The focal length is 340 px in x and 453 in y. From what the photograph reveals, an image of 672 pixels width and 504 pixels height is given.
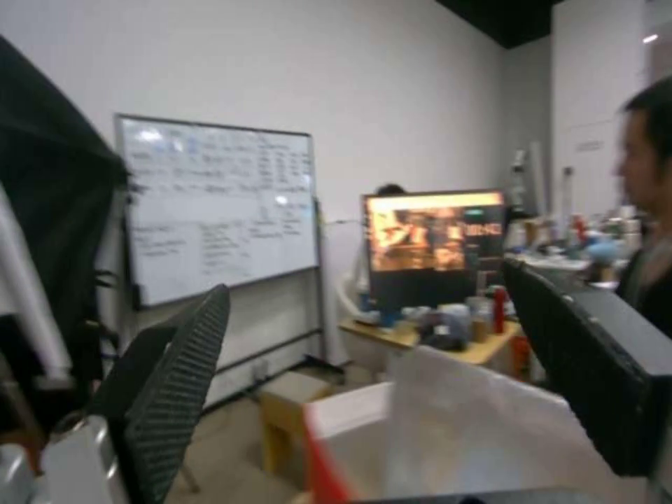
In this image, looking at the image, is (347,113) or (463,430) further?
(347,113)

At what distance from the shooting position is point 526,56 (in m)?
5.147

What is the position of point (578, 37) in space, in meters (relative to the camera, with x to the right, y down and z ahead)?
(3.037, -2.073, 4.203)

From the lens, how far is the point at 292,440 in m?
2.110

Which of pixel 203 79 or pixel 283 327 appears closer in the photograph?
pixel 203 79

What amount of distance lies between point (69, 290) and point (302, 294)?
7.788 feet

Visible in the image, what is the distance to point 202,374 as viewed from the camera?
0.344ft

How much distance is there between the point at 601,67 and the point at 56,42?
17.340ft

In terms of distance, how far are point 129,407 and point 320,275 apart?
10.150 feet

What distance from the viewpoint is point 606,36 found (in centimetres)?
401.2

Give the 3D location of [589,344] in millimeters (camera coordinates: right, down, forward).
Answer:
(60, 15, 79)

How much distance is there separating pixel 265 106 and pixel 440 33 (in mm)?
2849

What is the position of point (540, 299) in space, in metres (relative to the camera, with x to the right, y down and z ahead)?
(0.060, 0.009, 0.099)

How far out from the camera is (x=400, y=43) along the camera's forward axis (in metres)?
3.852

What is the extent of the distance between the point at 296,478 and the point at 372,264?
3.754 feet

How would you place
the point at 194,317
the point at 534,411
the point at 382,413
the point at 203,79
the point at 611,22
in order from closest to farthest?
1. the point at 194,317
2. the point at 534,411
3. the point at 382,413
4. the point at 203,79
5. the point at 611,22

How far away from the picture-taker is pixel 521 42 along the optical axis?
515.1 cm

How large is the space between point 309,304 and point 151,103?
5.875 feet

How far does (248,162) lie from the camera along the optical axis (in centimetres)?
254.3

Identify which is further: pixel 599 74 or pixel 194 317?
pixel 599 74

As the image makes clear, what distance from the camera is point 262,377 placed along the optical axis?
2924mm

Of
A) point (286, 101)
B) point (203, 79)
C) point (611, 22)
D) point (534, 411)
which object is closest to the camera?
point (534, 411)

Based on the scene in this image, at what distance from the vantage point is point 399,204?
4.634ft
